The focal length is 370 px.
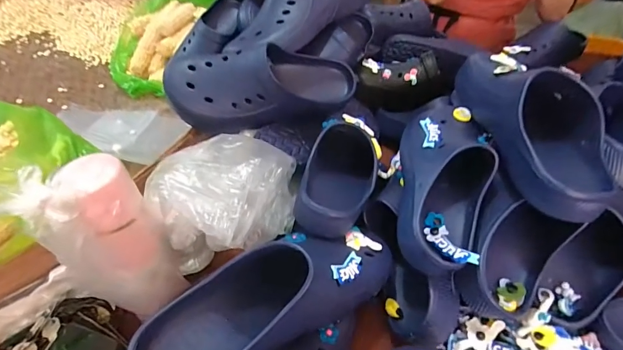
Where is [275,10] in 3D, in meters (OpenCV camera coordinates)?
(-0.064, -0.296, 0.667)

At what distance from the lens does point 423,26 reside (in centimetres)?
90.4

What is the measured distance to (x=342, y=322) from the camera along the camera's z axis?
1.464 ft

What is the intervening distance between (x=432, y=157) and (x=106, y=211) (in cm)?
37.1

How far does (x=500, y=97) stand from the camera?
458 millimetres

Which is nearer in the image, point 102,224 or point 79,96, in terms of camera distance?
point 102,224

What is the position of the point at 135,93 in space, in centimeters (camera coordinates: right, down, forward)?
(-37.9, -17.6, 79.4)

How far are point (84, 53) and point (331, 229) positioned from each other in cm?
84.7

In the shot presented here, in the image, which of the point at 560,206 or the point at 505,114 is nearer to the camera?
the point at 560,206

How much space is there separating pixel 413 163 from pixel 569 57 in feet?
2.602

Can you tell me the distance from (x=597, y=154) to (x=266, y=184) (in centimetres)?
38.8

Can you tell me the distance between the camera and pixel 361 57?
0.743 m

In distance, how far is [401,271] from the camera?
53.2 centimetres

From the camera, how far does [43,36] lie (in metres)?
0.989

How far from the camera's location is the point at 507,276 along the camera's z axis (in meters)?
0.459

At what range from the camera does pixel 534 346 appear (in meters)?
0.452

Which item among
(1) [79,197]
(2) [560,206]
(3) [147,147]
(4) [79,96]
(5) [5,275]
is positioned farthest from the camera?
(4) [79,96]

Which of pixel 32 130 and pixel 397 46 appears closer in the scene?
pixel 32 130

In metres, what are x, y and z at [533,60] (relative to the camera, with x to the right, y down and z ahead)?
(0.557, -0.288, 0.930)

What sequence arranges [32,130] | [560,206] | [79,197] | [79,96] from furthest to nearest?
1. [79,96]
2. [32,130]
3. [560,206]
4. [79,197]

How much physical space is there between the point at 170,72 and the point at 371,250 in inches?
15.78

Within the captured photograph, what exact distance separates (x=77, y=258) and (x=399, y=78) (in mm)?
620

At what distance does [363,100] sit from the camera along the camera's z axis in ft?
2.478
